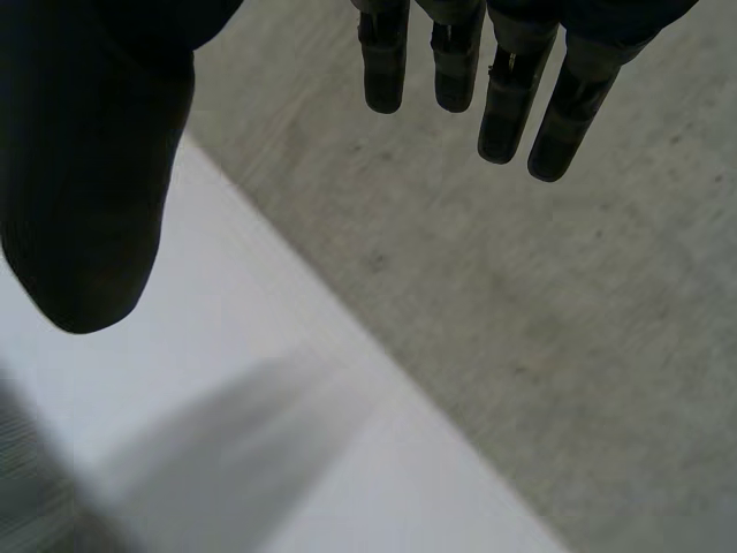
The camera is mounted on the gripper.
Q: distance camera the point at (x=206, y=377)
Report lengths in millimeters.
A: Around 339 mm
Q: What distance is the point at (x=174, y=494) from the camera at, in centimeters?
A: Around 26.3 cm
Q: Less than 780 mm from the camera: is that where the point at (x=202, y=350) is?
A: Yes
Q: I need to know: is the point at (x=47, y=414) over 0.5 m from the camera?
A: No
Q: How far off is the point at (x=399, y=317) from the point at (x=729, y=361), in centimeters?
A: Around 32.9 cm
